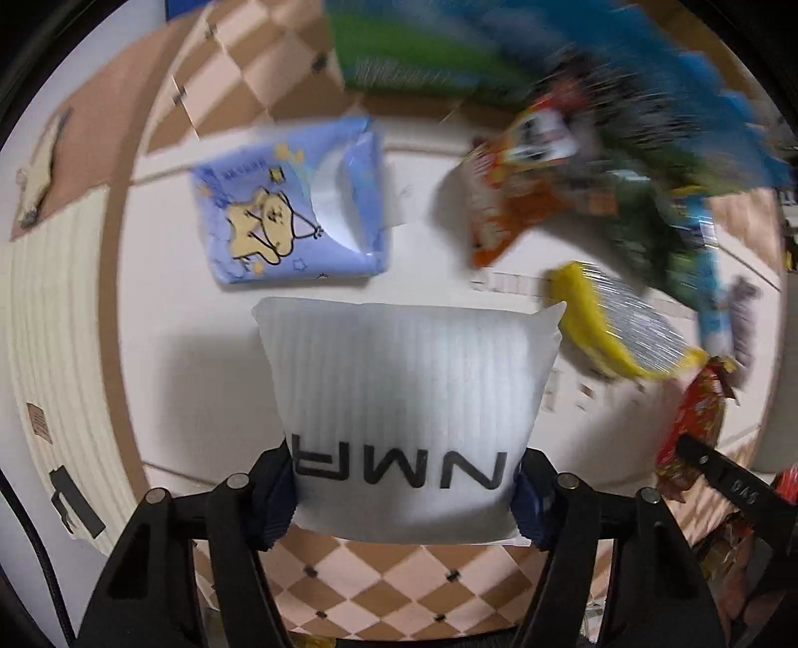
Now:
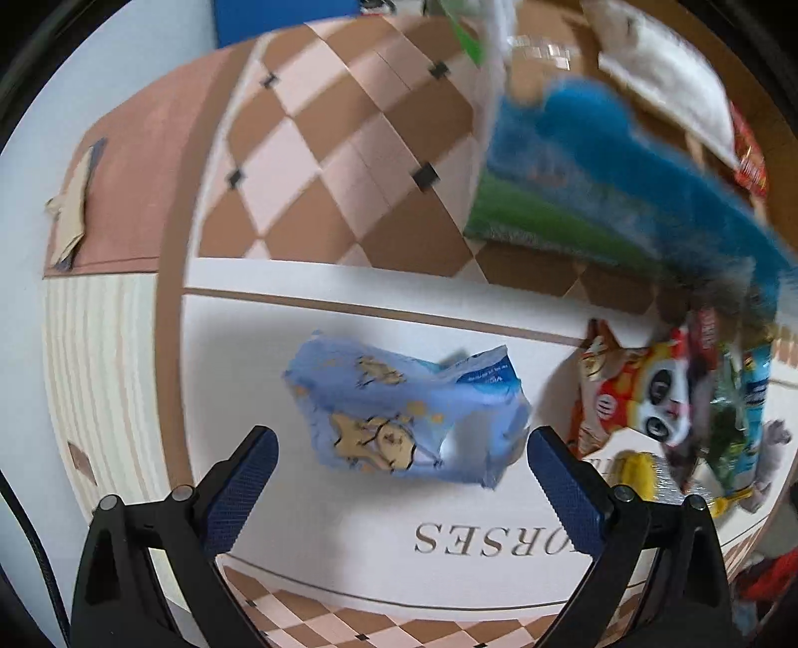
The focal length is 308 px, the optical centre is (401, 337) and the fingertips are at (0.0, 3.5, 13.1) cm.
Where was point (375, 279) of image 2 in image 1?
[277, 132]
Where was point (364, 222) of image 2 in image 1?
[272, 98]
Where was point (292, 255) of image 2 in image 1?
[215, 131]
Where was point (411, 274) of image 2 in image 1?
[305, 119]
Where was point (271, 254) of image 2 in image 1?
[200, 136]
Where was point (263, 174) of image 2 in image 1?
[200, 89]
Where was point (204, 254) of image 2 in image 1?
[150, 151]
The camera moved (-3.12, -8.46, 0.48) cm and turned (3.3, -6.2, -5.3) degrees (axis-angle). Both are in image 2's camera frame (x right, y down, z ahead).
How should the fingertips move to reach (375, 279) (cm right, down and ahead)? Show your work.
Same point in image 1: (277, 132)
Lens distortion: too large to triangulate
Estimated depth ≈ 13.8 cm
Right of the camera = (x − centre x) × depth ÷ focal length = (375 − 401) × 13.8 ÷ 308 = -1.2 cm
Down from the camera = (y − centre y) × depth ÷ focal length = (279 − 337) × 13.8 ÷ 308 = -2.6 cm
Offset = (right, down, depth) − fingertips = (-1.2, -2.6, 13.8) − (0.0, 3.5, 13.1) = (-1.2, -6.1, 0.7) cm
Between the fingers? no
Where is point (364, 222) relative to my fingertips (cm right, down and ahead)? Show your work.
Same point in image 1: (272, 98)
Lens distortion: too large to triangulate
Estimated depth ≈ 13.7 cm
Right of the camera ≈ -1.7 cm
Down from the camera ≈ -5.4 cm
Offset = (right, down, depth) − fingertips = (-1.7, -5.4, 13.7) − (0.0, 3.5, 13.1) = (-1.7, -8.9, 0.6) cm
Between the fingers? no
